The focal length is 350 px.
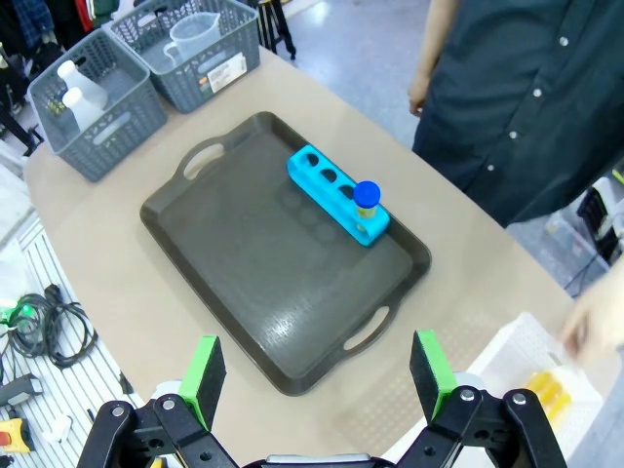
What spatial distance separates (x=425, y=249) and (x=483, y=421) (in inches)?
16.43

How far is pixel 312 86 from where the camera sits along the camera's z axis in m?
0.645

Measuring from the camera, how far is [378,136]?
1.952 ft

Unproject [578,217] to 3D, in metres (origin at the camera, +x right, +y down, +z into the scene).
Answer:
(1.280, -0.108, 1.365)

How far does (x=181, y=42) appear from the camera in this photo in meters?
0.559

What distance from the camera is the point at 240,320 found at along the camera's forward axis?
0.492 meters

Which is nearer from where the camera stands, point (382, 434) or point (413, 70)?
point (382, 434)

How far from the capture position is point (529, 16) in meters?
0.353

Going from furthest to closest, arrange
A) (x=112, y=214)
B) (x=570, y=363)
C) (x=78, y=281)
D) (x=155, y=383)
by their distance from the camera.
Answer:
(x=112, y=214), (x=78, y=281), (x=155, y=383), (x=570, y=363)

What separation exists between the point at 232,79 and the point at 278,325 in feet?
1.577

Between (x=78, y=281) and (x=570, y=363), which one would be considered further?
(x=78, y=281)

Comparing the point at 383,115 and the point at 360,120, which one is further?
the point at 383,115

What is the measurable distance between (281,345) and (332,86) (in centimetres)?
168.2

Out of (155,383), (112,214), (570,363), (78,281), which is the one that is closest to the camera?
(570,363)

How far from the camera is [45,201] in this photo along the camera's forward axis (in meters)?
0.588

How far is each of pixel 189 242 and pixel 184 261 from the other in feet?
0.109

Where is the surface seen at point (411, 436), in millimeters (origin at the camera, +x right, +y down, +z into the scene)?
(136, 268, 421)

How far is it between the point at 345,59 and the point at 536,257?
4.932 feet

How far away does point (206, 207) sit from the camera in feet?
1.827

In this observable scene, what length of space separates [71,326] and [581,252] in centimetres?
199.4

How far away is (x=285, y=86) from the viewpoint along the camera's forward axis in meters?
0.648

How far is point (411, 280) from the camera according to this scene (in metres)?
0.487

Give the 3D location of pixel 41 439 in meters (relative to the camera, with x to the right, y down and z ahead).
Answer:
(-0.616, 0.451, 0.536)
